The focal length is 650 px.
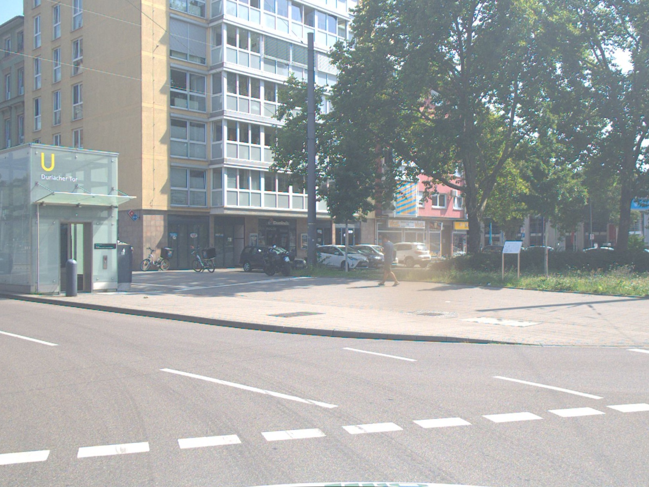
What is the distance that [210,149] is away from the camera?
39.7 m

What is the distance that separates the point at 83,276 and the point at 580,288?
15.3 metres

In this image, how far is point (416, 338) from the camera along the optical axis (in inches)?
431

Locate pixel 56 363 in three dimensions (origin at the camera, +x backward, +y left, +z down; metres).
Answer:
(-8.31, 3.36, 1.43)

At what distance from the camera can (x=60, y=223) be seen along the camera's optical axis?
20.0 metres

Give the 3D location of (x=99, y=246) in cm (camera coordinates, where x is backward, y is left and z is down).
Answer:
(-2092, 712, 7)

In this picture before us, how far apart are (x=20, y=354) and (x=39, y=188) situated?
11.8m

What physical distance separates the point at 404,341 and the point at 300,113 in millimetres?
25734

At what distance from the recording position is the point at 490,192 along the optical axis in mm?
42643

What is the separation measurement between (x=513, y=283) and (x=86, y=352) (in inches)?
586

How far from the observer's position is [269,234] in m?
44.6

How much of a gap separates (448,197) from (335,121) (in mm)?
29407

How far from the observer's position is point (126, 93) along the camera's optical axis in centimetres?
3757

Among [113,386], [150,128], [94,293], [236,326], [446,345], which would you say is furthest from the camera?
[150,128]

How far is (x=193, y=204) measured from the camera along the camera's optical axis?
1536 inches

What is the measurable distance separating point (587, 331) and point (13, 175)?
1689 cm

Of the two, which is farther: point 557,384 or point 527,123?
point 527,123

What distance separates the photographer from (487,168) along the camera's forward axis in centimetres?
4048

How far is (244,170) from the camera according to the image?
40605 mm

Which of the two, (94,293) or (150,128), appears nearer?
(94,293)

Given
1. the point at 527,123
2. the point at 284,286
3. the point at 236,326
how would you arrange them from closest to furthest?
the point at 236,326 → the point at 284,286 → the point at 527,123

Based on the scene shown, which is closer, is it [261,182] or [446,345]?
[446,345]

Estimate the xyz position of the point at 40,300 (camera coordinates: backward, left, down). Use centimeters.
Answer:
(-1792, 768, 147)
